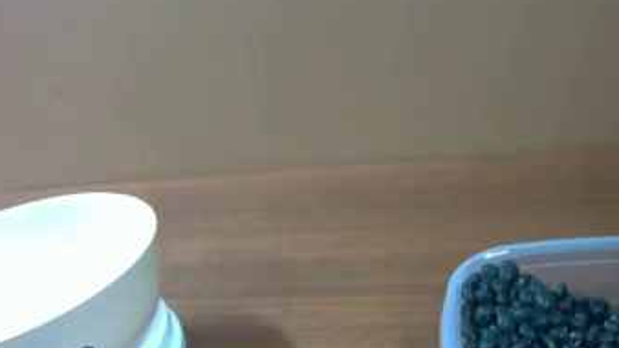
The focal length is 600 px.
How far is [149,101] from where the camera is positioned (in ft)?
2.239

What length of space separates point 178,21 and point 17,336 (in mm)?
415

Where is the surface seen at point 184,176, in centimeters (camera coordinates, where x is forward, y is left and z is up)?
(71.0, 14.0, -0.3)

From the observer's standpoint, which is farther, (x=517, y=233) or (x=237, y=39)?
(x=237, y=39)

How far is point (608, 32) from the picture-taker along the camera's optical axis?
0.531 m

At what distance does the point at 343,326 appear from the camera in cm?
40.6

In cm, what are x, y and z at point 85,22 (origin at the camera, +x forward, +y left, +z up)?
(65.9, 23.1, 15.9)

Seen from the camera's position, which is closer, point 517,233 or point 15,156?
point 517,233

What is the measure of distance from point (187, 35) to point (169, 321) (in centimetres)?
34.1

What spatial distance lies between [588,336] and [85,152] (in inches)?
23.99

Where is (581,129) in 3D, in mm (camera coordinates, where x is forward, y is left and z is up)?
(577, -279, 46)

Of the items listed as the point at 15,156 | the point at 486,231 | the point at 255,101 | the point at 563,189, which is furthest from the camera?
the point at 15,156

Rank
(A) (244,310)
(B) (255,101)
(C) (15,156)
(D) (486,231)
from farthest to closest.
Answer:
(C) (15,156) > (B) (255,101) > (D) (486,231) > (A) (244,310)

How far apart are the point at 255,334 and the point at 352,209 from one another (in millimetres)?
175

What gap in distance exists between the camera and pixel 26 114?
0.727 meters

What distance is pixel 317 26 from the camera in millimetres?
600

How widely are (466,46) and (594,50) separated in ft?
0.407

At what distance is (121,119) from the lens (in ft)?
2.296

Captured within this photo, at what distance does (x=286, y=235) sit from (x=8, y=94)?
1.292 ft

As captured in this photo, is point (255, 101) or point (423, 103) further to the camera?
point (255, 101)

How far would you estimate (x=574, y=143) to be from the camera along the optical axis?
1.919ft

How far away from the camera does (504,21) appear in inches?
21.72

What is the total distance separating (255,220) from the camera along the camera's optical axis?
1.882 ft
